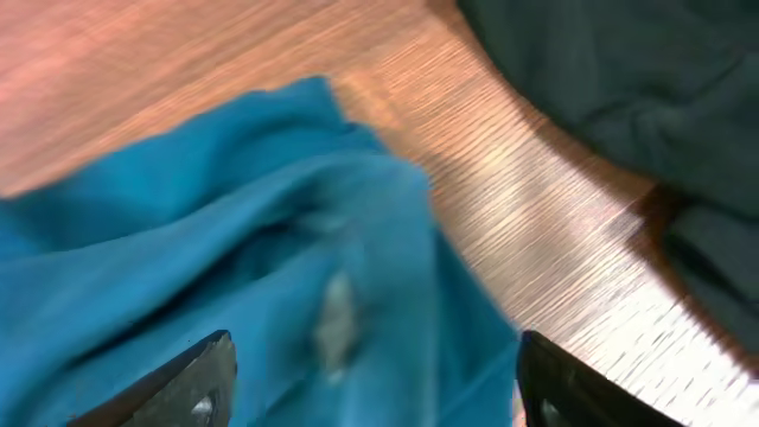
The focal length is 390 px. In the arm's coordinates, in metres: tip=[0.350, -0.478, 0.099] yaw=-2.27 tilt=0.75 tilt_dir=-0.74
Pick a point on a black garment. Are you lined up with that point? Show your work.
Black garment: at (636, 69)
Going straight down, the gripper lands at: (370, 340)
Offset right in the image ≈ 0.144 m
Offset up in the image ≈ 0.143 m
Image right, in the arm's axes = (cos(yaw), sin(yaw)) = (cos(-2.27), sin(-2.27)) = (-0.644, -0.765)
Image up, in the arm's axes = (-sin(yaw), cos(yaw)) = (0.765, -0.644)
Move = offset right × image right + offset up × image up = 0.144 × (-0.644, -0.765) + 0.143 × (0.765, -0.644) = (0.017, -0.202) m
New position = tip + move = (0.350, -0.478) + (0.017, -0.202) = (0.367, -0.680) m
Distance to move = √(0.017² + (-0.202)²) = 0.203 m
Lined up (within 0.02 m)? 0.203 ≥ 0.02, so no
